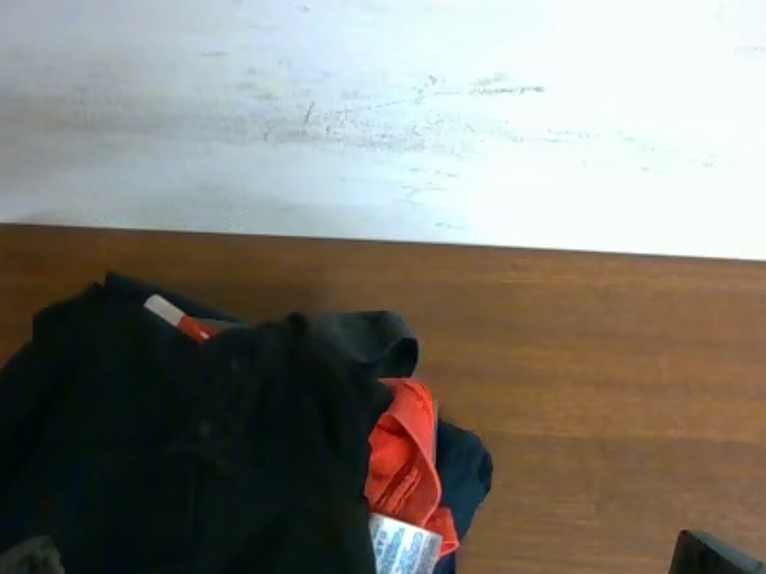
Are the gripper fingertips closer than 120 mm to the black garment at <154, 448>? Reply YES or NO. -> NO
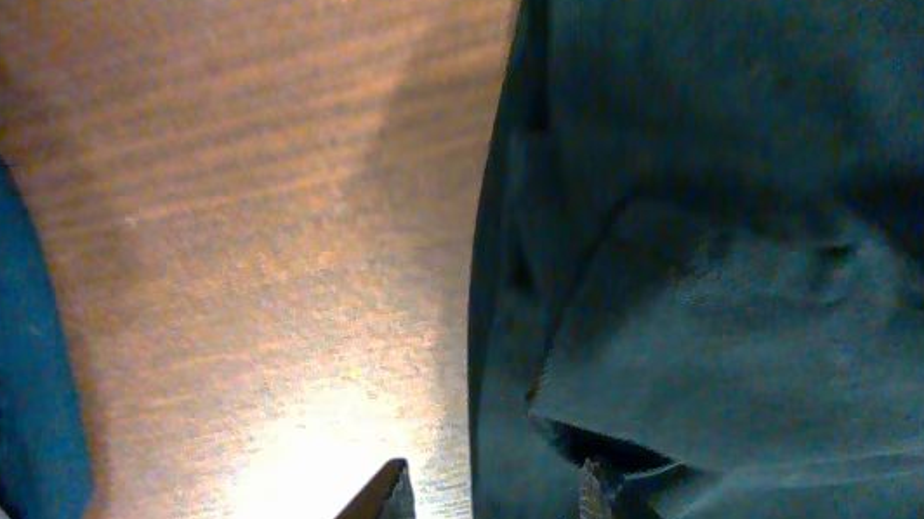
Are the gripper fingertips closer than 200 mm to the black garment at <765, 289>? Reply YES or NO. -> YES
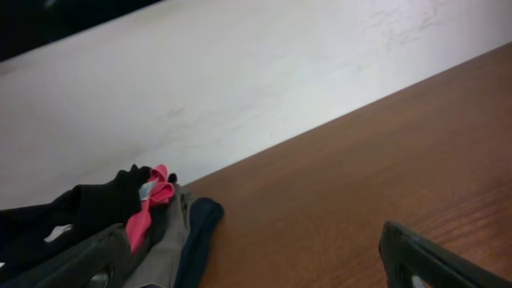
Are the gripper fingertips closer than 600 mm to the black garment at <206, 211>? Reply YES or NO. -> YES
